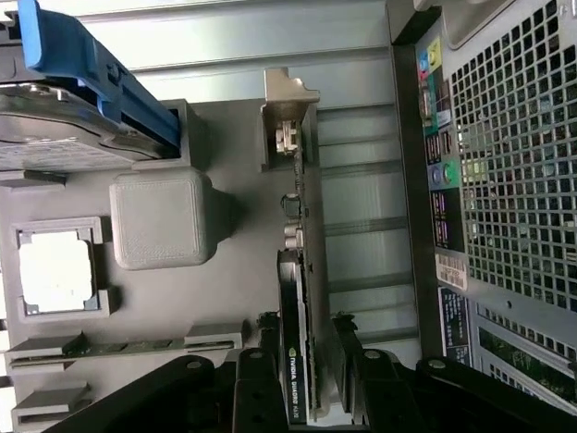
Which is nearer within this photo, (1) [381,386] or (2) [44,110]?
(1) [381,386]

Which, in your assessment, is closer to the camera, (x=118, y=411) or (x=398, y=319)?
(x=118, y=411)

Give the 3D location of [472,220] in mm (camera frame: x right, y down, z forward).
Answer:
(98, 2, 193)

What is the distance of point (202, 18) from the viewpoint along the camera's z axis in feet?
0.81

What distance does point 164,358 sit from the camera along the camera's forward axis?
0.803 ft

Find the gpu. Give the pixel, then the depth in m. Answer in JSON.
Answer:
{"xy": [295, 373], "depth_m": 0.176}

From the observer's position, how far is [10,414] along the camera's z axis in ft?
0.82

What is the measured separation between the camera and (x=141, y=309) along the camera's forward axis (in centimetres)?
24.5

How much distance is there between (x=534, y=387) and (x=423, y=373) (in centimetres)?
11.6

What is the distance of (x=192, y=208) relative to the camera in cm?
10.6

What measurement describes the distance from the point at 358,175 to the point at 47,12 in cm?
19.7

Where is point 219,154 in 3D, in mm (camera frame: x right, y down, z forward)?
(-46, -42, 244)

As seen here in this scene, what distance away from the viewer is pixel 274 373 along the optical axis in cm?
9.4

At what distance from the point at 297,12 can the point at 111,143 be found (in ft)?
0.54

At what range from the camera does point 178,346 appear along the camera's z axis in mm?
228

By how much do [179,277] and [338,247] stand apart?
0.11 meters

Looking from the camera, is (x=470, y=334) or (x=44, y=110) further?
(x=470, y=334)

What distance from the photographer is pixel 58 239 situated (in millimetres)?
231
